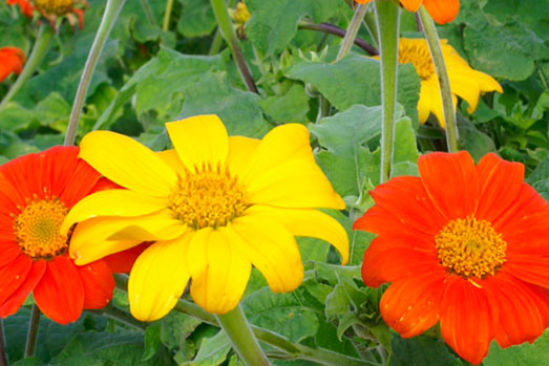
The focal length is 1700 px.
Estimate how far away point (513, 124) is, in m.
0.730
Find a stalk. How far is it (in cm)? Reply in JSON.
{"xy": [222, 9], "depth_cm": 70.1}
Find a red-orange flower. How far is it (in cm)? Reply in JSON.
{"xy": [467, 254], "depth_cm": 50.7}
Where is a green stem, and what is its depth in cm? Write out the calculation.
Pixel: (387, 80)
Endpoints: (383, 183), (387, 0)
Apparent size = √((387 − 383)² + (183 − 0)²) = 183 px
Physical size ≈ 6.1 cm
Depth = focal length × physical size ÷ apparent size = 1700 × 6.1 ÷ 183 = 56.7 cm
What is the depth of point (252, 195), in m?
0.496
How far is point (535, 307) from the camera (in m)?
0.496
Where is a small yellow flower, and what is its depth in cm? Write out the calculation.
Pixel: (206, 213)
Endpoints: (65, 221), (342, 202)
Apparent size = √((342 − 65)² + (221 − 202)²) = 278 px
Physical size ≈ 7.9 cm
Depth = focal length × physical size ÷ apparent size = 1700 × 7.9 ÷ 278 = 48.3 cm
